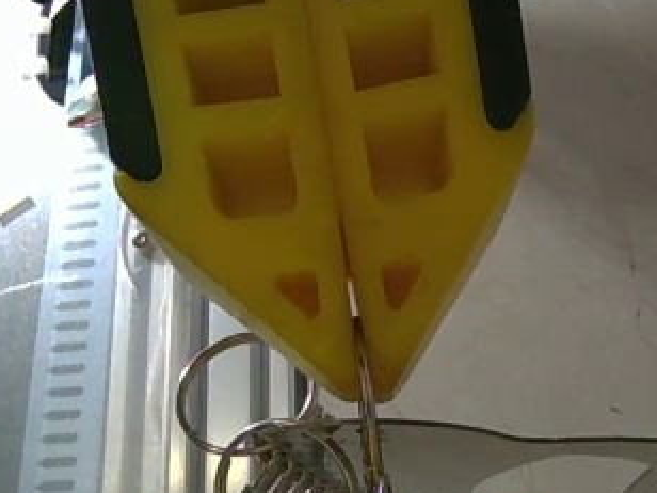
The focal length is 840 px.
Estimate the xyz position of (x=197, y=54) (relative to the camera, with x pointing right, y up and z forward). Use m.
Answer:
(-0.015, 0.022, 0.098)

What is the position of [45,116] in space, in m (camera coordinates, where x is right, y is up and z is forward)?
(-0.156, 0.072, 0.472)

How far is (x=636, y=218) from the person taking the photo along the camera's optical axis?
378mm

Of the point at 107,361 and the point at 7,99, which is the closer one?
the point at 107,361

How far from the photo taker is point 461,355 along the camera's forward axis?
37.1 cm

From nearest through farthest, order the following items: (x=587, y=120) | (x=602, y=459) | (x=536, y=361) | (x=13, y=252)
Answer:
1. (x=602, y=459)
2. (x=536, y=361)
3. (x=587, y=120)
4. (x=13, y=252)

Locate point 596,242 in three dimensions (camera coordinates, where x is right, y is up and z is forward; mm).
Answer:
(123, 2, 378)

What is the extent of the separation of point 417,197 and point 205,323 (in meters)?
0.315

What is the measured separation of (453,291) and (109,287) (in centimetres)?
34.2

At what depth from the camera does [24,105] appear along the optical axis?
479 mm

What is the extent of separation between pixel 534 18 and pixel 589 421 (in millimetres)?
211

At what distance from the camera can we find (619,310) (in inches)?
14.30

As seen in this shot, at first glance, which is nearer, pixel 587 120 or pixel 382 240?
pixel 382 240

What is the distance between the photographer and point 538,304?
0.373 metres

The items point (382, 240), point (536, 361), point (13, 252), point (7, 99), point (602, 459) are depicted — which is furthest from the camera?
point (7, 99)

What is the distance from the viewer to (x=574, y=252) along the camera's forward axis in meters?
0.378

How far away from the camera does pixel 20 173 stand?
46.0 centimetres

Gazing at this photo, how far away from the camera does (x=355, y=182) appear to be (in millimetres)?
97

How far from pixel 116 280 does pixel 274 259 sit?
339 millimetres

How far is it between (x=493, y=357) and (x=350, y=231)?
0.283 m

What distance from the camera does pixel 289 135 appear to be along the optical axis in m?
0.098

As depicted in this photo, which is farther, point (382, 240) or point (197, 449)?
point (197, 449)
